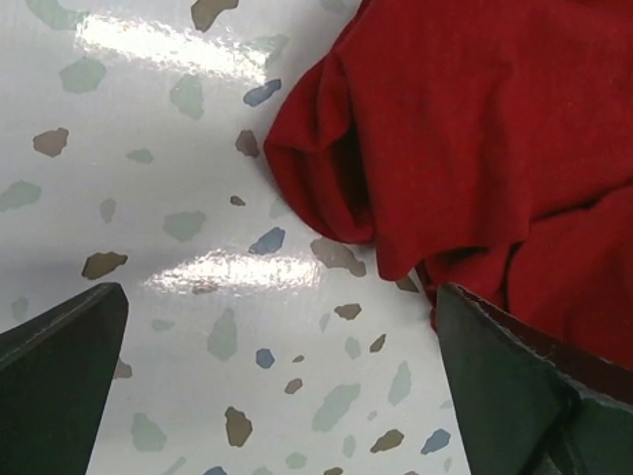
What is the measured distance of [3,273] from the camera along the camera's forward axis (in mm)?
170

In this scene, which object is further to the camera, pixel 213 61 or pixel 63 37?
pixel 213 61

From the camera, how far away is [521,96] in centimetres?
20.5

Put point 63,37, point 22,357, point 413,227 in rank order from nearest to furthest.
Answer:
1. point 22,357
2. point 63,37
3. point 413,227

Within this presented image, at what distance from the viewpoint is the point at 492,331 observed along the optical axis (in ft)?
0.35

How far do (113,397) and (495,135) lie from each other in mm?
174

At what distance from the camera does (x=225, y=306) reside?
0.688 ft

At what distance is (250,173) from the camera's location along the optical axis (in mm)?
201

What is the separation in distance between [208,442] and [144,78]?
14.4 centimetres

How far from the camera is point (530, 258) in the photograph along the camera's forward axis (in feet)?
0.78

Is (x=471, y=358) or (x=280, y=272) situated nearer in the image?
(x=471, y=358)

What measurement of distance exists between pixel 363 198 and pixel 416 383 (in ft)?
0.36

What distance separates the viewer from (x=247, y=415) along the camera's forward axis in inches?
8.89

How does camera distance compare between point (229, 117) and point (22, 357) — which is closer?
point (22, 357)

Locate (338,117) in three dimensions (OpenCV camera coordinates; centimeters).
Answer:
(0.8, -4.2, 18.4)

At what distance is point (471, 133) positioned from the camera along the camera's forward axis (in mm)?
204

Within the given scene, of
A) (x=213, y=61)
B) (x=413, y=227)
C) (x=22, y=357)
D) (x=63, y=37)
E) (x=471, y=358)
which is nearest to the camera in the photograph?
(x=22, y=357)

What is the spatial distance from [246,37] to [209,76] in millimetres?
20

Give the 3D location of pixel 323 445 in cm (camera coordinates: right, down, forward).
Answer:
(0.3, 9.4, 24.9)

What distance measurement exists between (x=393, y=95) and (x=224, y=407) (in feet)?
0.46

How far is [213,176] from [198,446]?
10.9 cm

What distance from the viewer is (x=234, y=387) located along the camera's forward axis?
0.22 m

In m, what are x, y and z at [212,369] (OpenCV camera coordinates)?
(-0.041, 0.052, 0.213)
